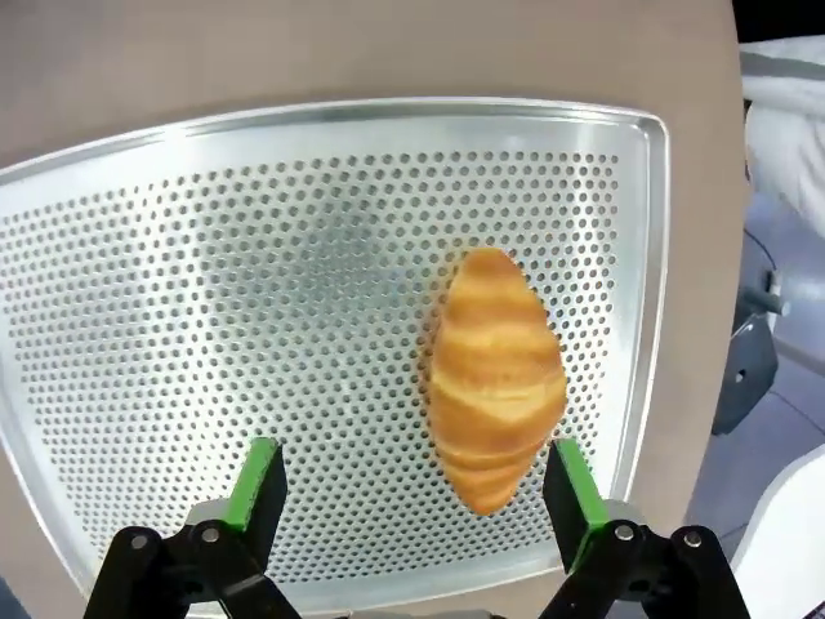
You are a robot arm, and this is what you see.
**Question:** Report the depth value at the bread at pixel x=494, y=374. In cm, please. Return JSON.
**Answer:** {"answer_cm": 20.3}

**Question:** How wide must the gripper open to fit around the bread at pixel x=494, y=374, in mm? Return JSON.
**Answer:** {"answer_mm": 67}

